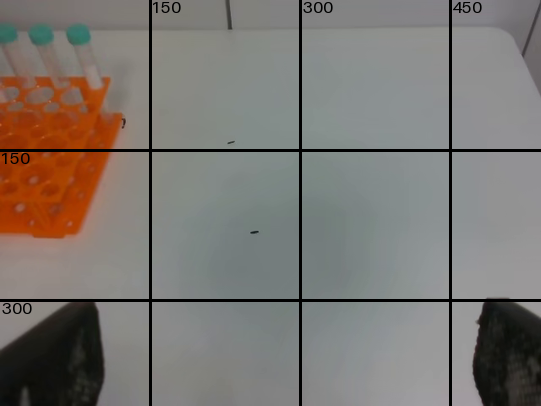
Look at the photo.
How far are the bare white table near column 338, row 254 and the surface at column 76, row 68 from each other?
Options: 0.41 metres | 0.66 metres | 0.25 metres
0.41 metres
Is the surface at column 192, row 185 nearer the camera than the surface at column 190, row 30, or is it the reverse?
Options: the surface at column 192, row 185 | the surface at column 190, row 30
the surface at column 192, row 185
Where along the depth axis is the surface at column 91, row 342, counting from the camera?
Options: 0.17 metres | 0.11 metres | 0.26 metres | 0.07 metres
0.11 metres
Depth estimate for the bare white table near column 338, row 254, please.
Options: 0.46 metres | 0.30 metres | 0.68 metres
0.46 metres
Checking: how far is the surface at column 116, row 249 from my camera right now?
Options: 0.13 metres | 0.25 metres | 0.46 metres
0.46 metres
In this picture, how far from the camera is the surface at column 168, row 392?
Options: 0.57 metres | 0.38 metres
0.38 metres
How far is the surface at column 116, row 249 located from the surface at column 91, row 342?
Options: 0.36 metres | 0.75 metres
0.36 metres
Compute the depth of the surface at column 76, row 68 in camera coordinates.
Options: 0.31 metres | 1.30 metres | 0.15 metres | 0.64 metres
0.64 metres
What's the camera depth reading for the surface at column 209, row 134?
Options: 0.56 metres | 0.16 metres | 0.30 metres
0.56 metres
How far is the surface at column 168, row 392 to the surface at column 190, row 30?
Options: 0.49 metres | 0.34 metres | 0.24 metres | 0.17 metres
0.49 metres
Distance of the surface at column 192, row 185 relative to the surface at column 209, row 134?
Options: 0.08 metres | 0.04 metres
0.08 metres
